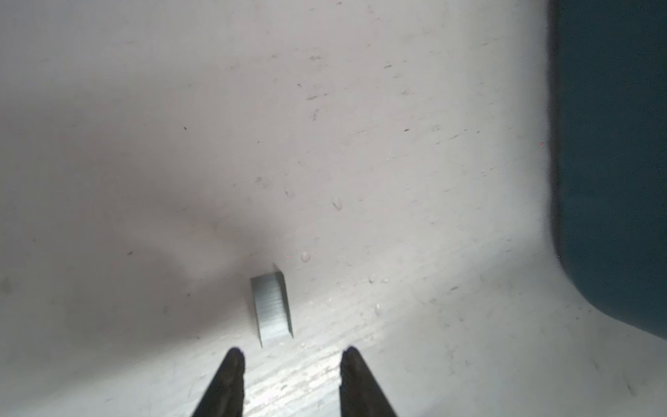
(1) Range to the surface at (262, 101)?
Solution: I'd say 11.8 centimetres.
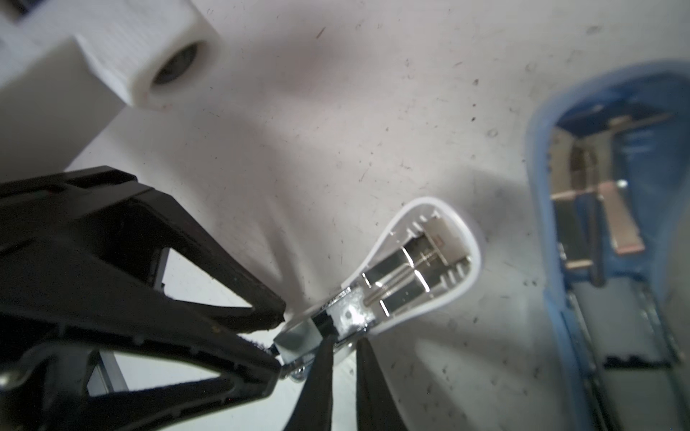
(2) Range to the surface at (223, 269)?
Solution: I'd say 10.8 centimetres.
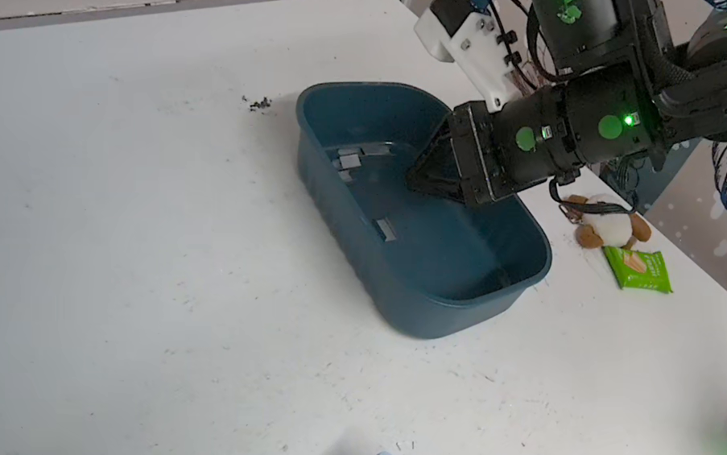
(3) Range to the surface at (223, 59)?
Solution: I'd say 62.1 centimetres.
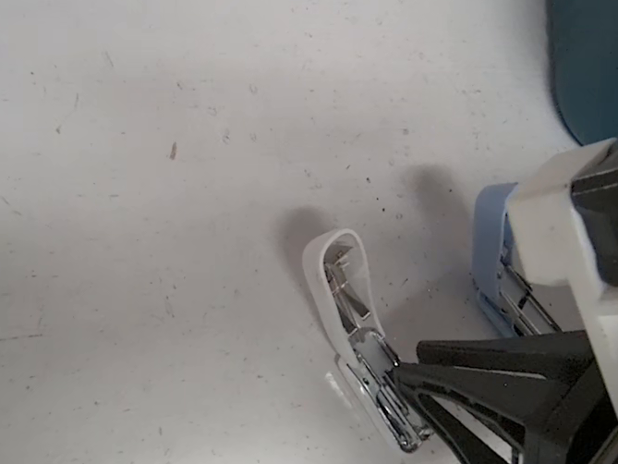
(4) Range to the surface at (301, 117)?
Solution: I'd say 33.2 centimetres.
